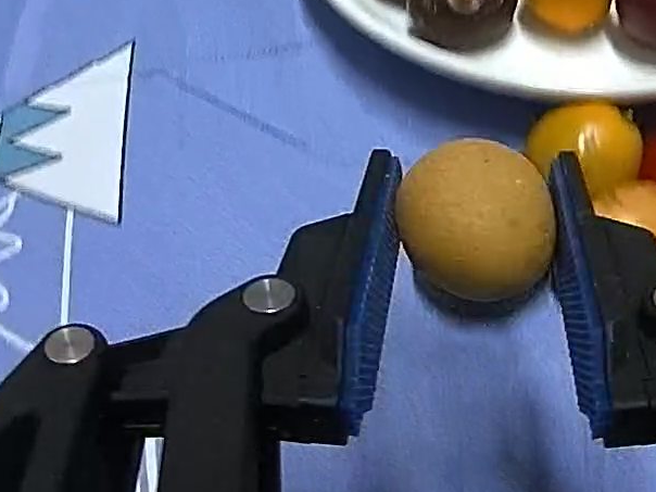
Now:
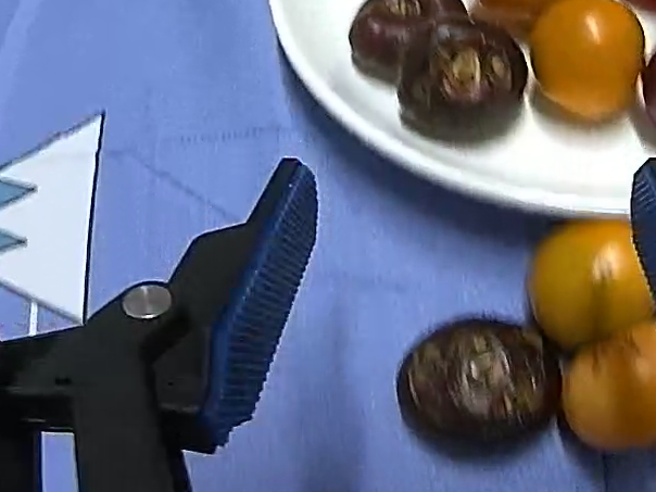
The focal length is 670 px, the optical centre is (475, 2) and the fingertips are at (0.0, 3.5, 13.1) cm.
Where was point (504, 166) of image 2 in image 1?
[500, 67]
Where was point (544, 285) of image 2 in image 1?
[538, 157]
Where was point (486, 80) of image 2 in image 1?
out of view
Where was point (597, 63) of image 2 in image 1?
out of view
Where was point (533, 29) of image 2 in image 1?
out of view
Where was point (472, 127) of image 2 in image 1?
[472, 35]
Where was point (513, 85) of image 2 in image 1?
[505, 0]
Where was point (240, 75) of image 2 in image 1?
[261, 3]
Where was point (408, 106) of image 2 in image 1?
[418, 17]
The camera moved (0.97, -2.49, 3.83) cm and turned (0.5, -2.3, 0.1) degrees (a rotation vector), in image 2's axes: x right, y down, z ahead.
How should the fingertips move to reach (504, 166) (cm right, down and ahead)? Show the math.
Same point in image 1: (500, 67)
Lens distortion: small
Corrected for the turn = (500, 67) rotated by (-0.5, 2.3, -0.1) degrees = (527, 73)
Shift in y = 73 - 166 = -93 px
Pixels from centre = 73 - 2 = 71 px
Depth = (focal length * move down - pixels from centre * move ahead) / shift = (670 * (-2.49) - 71 * 3.83) / (-93) = (-1668.3 - 271.93) / (-93) = -1940.23 / (-93) = 20.9 cm
Right of the camera = (x - centre x) * depth / focal length = (504 - 475) * 20.9 / 670 = 0.9 cm
Down from the camera = (y - centre y) * depth / focal length = (166 - 2) * 20.9 / 670 = 5.1 cm
Offset = (right, down, depth) - fingertips = (0.9, 5.1, 20.9) - (0.0, 3.5, 13.1) = (0.9, 1.6, 7.8) cm
Would the fingertips close on that exact spot? no
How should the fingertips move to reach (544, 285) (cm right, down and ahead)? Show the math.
Same point in image 1: (538, 157)
Lens distortion: too large to triangulate
Estimated depth ~ 16.4 cm
Right of the camera ~ 1.8 cm
Down from the camera ~ 7.4 cm
Offset = (right, down, depth) - fingertips = (1.8, 7.4, 16.4) - (0.0, 3.5, 13.1) = (1.8, 3.9, 3.3) cm
Would the fingertips close on that exact spot? no
